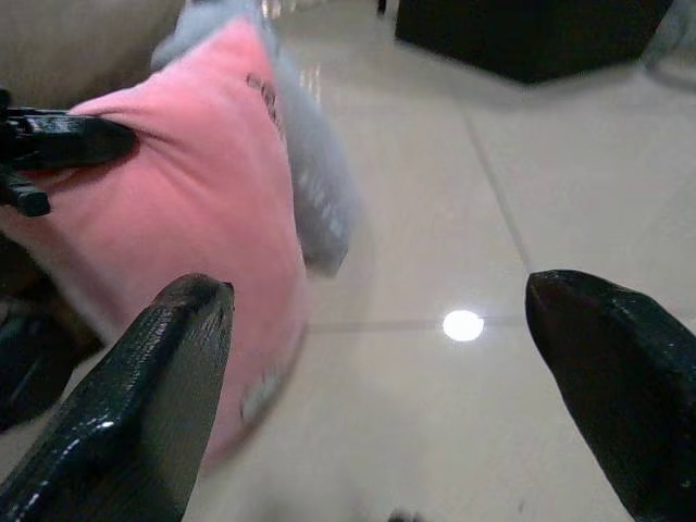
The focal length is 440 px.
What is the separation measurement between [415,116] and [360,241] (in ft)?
1.140

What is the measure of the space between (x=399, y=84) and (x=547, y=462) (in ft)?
2.531

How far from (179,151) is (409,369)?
39.1cm

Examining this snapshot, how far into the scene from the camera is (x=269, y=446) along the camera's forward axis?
50.2 centimetres

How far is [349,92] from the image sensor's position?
932 mm

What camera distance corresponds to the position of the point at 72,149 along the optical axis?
267 millimetres

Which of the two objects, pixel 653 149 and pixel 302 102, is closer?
pixel 302 102

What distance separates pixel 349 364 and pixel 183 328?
51.7cm

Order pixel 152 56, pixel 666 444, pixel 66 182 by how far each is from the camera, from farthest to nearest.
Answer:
pixel 152 56, pixel 66 182, pixel 666 444

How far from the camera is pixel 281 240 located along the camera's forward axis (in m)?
0.413

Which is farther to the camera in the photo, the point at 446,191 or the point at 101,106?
the point at 446,191

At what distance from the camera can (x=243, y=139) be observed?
34.2cm

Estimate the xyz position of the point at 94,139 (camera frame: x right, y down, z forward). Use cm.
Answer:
(-15.9, -7.4, 27.7)

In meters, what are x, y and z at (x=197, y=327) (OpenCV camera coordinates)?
(-0.026, 0.012, 0.076)

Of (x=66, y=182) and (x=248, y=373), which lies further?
(x=248, y=373)

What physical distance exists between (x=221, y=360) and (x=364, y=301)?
0.540 meters

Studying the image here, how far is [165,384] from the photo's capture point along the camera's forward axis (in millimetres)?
64

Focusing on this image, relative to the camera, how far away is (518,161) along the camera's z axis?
0.832 m

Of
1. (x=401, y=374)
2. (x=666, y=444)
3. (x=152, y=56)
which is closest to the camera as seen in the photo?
(x=666, y=444)

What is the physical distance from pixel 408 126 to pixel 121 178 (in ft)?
2.179

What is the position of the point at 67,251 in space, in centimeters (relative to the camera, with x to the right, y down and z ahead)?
(-18.5, -0.4, 29.1)

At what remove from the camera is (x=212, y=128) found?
0.322m

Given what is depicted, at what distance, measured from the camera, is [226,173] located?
1.087ft
